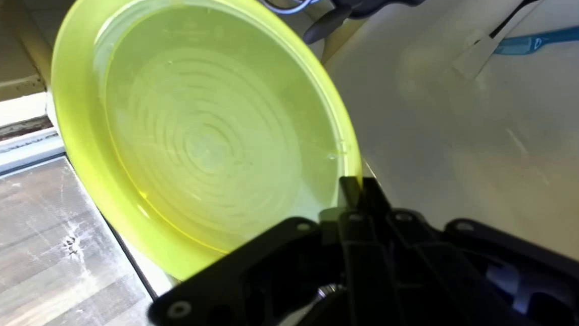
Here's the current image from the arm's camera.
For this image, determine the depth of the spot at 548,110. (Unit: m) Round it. It's roughly 0.48 metres from the lens.
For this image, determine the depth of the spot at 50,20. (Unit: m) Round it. It's roughly 0.39 metres from the lens.
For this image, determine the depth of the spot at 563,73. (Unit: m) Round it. It's roughly 0.46 metres from the lens.
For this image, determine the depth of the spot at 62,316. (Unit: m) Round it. It's roughly 0.44 metres from the lens.
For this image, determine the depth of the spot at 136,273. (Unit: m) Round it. It's roughly 0.50 metres from the lens.
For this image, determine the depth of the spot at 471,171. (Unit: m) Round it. It's roughly 0.57 metres from the lens.
